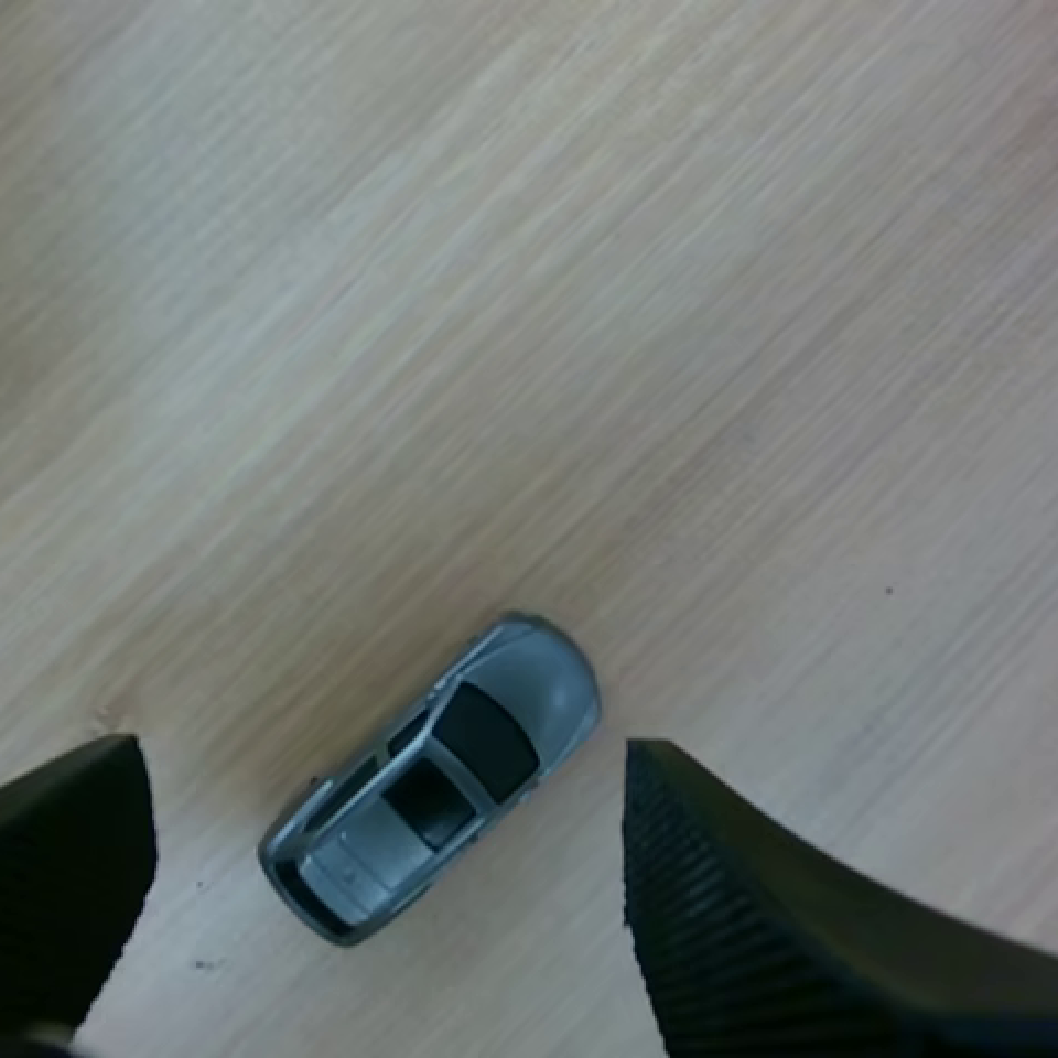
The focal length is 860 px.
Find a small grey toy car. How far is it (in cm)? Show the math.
Position in the image: (428, 781)
Edges: (293, 909), (575, 645)
Size in the image = √((575 - 293)² + (909 - 645)²) = 386 px
Physical size ≈ 6.6 cm
Distance = focal length · physical size / size in the image = 860 · 6.6 / 386 = 14.7 cm
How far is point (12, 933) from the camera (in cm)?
8.3
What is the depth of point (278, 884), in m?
0.14
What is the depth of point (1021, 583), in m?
0.17
